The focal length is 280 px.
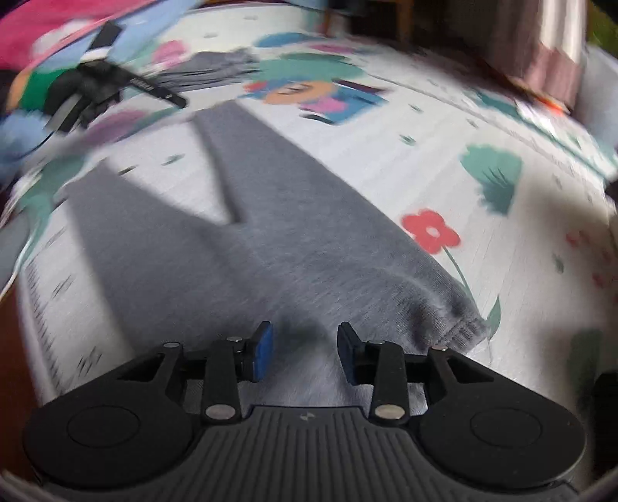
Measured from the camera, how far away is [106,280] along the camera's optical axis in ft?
0.733

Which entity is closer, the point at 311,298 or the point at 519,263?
the point at 311,298

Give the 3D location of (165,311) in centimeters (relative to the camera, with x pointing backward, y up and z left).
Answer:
(-20.6, -4.0, 11.0)

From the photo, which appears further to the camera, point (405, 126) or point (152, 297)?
point (405, 126)

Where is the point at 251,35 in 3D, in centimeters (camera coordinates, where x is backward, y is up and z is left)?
(-80.1, 82.3, 19.4)

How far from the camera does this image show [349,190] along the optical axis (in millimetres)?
280

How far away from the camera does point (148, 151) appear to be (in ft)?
1.206

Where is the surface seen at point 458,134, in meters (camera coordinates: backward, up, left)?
(-0.391, 0.208, -0.254)

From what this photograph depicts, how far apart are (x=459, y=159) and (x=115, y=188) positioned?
469 mm

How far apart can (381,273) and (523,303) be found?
145 millimetres

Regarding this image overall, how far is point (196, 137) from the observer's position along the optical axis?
0.379 meters

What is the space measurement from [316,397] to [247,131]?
35.5cm

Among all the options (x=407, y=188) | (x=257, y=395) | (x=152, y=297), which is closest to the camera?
(x=257, y=395)

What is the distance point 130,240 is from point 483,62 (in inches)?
44.64

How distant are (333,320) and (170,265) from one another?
14.8cm

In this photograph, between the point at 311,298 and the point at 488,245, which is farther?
the point at 488,245

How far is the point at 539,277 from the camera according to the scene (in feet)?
0.720

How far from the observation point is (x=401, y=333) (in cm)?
18.1

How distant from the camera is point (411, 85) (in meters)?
0.541

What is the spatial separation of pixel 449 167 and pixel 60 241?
1.642 ft

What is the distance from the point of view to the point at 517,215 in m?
0.273

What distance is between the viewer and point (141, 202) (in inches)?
11.37

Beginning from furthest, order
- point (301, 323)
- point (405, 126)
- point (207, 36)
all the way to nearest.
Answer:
point (207, 36) → point (405, 126) → point (301, 323)
